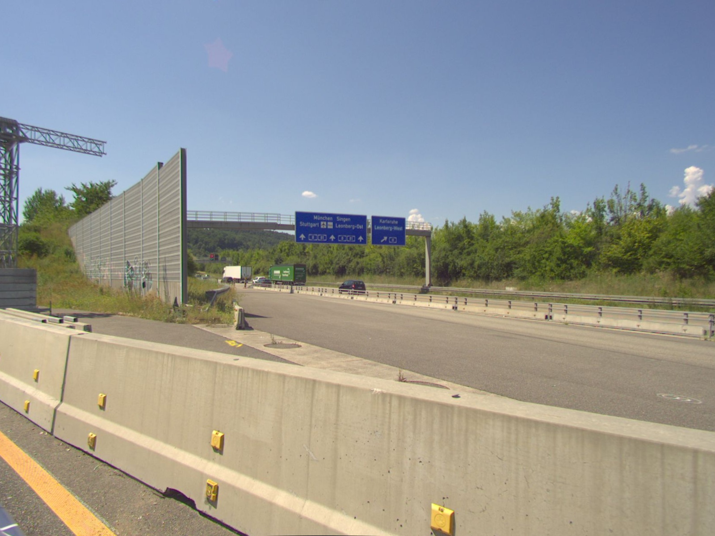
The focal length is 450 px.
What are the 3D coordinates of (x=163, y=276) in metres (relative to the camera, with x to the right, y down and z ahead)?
(-7.92, 0.35, 17.62)

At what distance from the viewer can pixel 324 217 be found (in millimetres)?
51434

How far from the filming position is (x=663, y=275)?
37.9m

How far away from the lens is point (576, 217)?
161 feet

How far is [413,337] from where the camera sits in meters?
11.5

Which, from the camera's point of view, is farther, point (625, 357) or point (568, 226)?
point (568, 226)

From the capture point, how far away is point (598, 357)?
921 cm

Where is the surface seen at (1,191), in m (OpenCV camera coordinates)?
(-12.01, -2.51, 14.21)

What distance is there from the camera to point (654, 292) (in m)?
37.1

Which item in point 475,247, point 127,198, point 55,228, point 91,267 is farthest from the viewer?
point 475,247

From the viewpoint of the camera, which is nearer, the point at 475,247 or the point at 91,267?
the point at 91,267

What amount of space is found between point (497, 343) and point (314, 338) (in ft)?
14.3

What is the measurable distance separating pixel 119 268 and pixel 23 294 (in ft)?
41.0

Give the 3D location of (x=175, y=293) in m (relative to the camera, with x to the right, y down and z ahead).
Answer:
(-6.75, 0.93, 16.05)

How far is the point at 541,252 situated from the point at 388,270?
94.6 feet

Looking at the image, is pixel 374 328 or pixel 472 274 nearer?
pixel 374 328

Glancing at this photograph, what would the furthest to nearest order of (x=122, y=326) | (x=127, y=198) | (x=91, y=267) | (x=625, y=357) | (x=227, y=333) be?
1. (x=91, y=267)
2. (x=127, y=198)
3. (x=122, y=326)
4. (x=227, y=333)
5. (x=625, y=357)

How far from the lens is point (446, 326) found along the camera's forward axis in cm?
1530

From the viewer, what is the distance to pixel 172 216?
53.7ft

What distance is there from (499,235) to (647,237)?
50.0ft

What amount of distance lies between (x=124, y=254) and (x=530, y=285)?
38.8 metres

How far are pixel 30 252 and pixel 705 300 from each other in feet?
173

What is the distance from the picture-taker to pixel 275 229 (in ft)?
161
